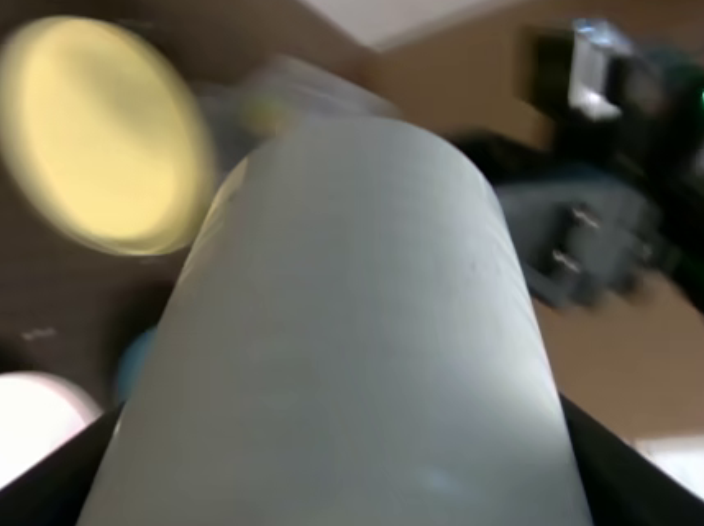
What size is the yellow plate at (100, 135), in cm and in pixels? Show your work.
Physical span ≈ 19.6 cm
Opposite edges: (26, 27), (180, 247)
Span in pixels = √((180 - 26)² + (247 - 27)²) = 269 px
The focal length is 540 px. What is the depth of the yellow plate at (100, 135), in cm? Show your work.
Depth = focal length · physical span / span in pixels = 540 · 19.6 / 269 = 39.3 cm
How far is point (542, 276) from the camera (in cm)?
23.7
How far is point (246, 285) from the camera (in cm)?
8.0
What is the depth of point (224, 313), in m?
0.08
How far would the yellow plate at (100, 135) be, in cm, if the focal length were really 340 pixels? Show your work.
Depth = focal length · physical span / span in pixels = 340 · 19.6 / 269 = 24.8 cm
